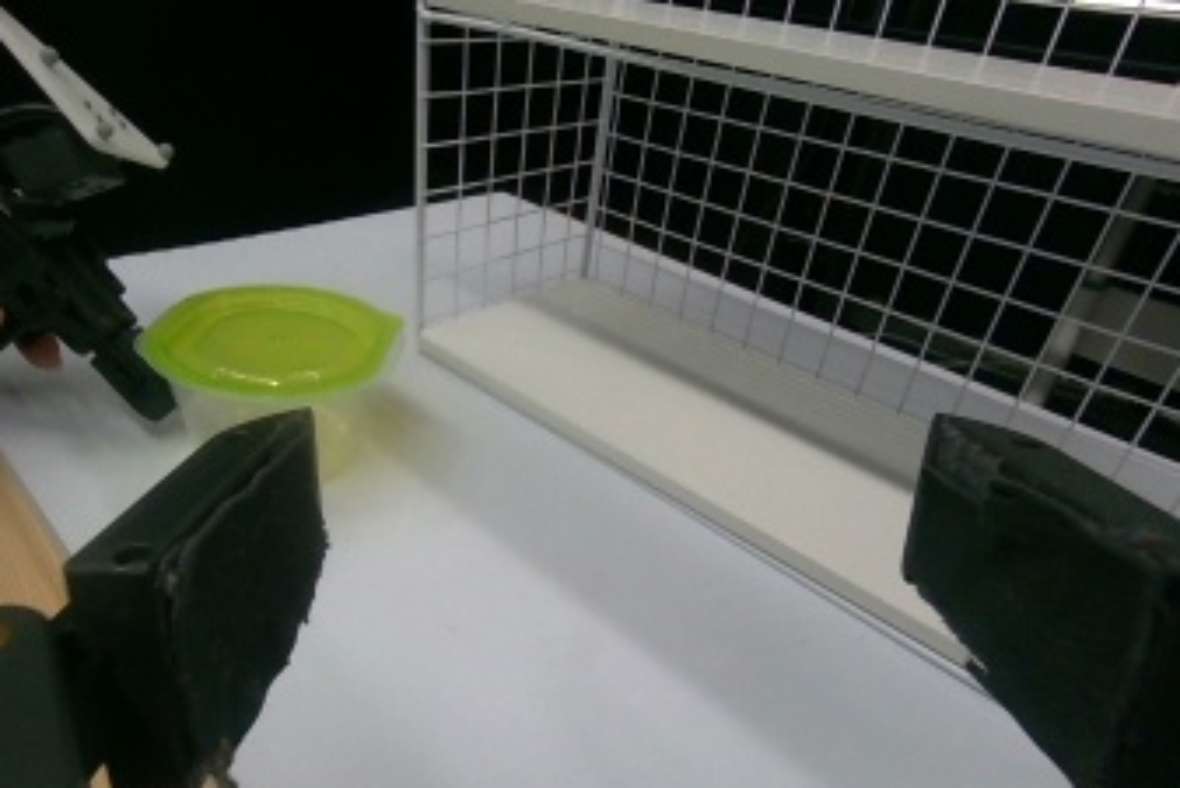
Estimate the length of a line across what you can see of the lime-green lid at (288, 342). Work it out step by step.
Physical size ≈ 10.6 cm
Edges: (145, 333), (393, 349)
Size in pixels = √((393 - 145)² + (349 - 333)²) = 249 px
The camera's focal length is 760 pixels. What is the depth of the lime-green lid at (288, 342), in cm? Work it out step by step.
Distance = focal length × physical size / size in pixels = 760 × 10.6 / 249 = 32.4 cm
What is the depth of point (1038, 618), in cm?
7.4
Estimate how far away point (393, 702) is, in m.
0.258
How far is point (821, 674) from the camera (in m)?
0.284
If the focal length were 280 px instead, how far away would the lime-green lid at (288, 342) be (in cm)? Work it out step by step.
Distance = focal length × physical size / size in pixels = 280 × 10.6 / 249 = 11.9 cm
